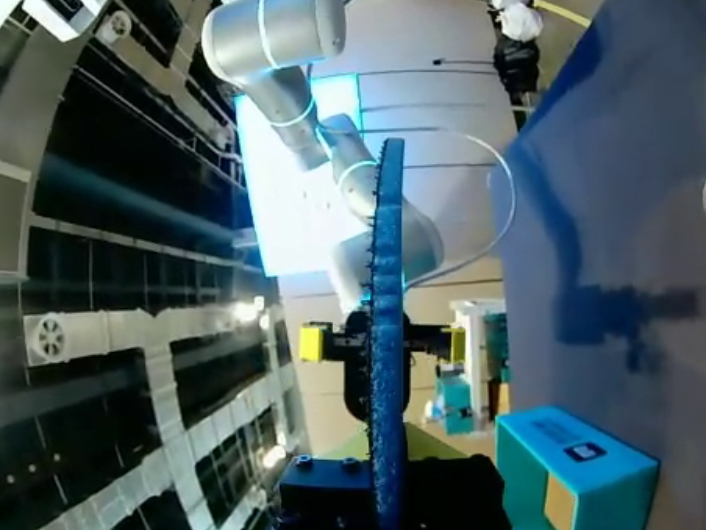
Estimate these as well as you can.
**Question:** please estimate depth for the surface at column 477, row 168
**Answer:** The depth is 206.3 cm.

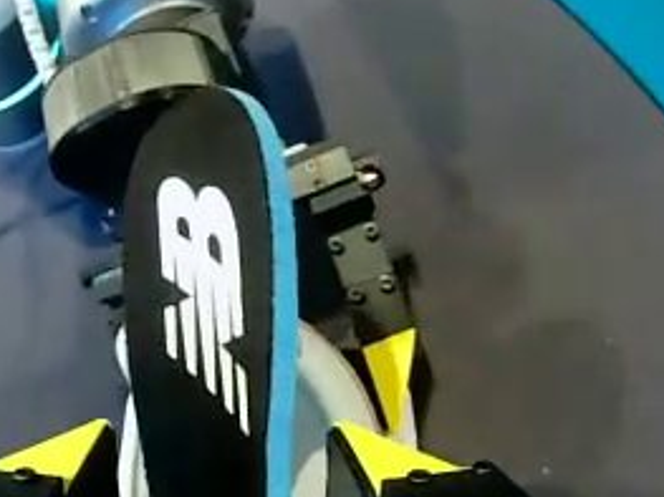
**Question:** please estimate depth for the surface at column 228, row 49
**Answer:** The depth is 18.3 cm.

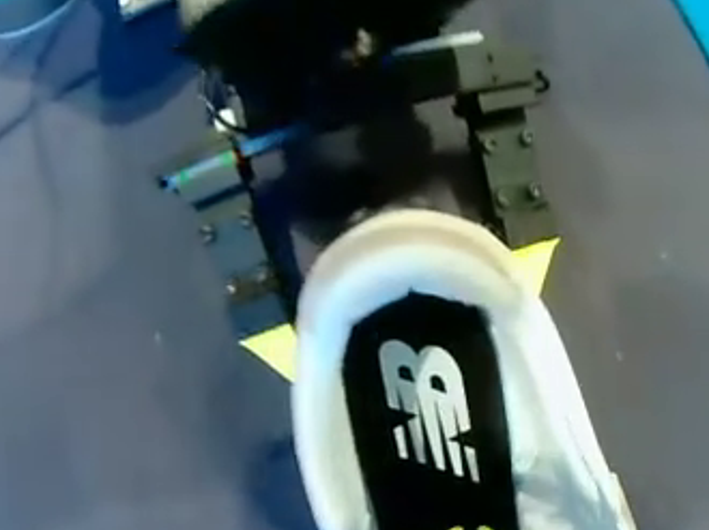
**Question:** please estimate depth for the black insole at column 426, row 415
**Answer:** The depth is 15.6 cm.

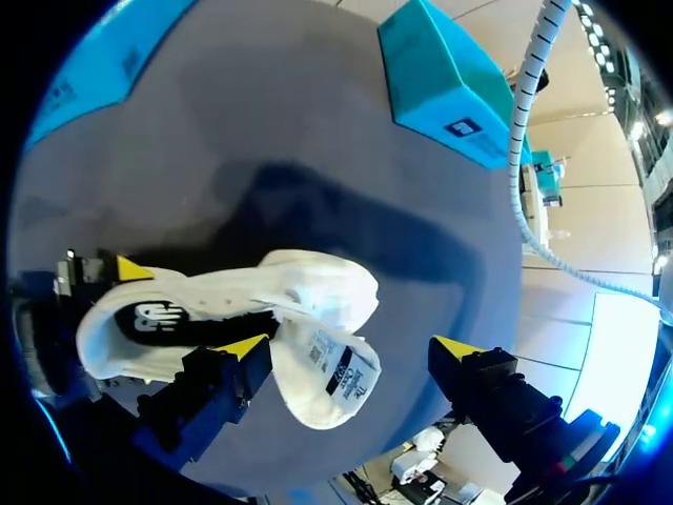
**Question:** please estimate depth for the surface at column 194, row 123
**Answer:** The depth is 16.6 cm.

